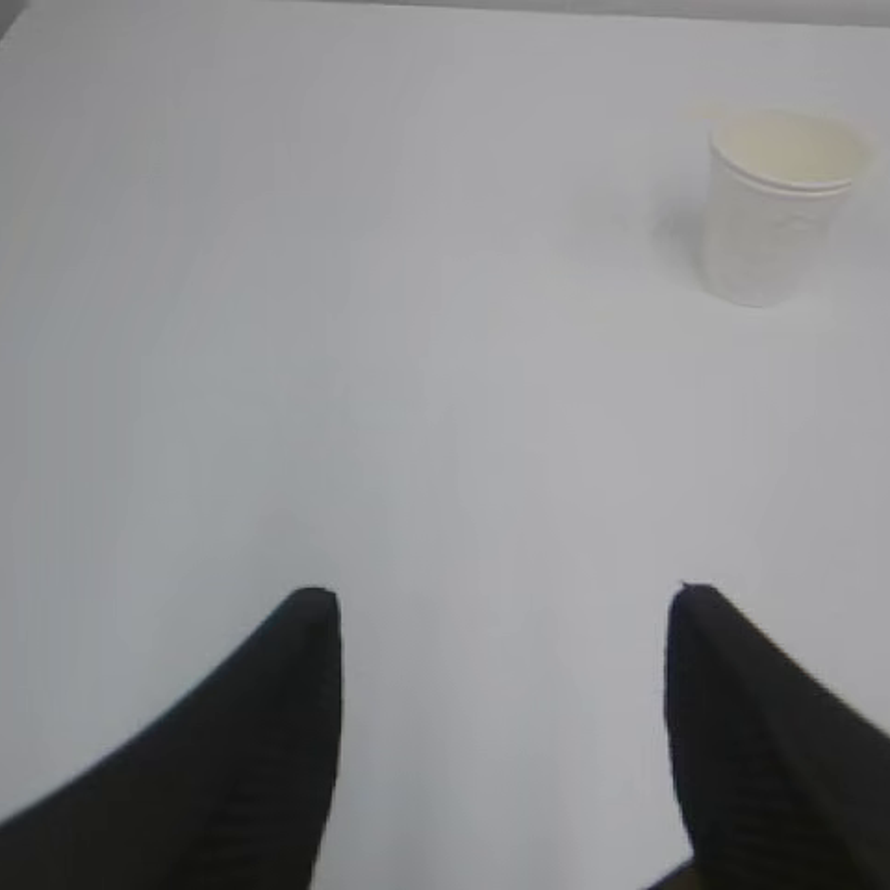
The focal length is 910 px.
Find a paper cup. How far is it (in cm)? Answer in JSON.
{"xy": [757, 236], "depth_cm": 45.0}
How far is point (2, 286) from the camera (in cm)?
48.7
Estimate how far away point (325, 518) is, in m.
0.402
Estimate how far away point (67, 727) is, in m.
0.343
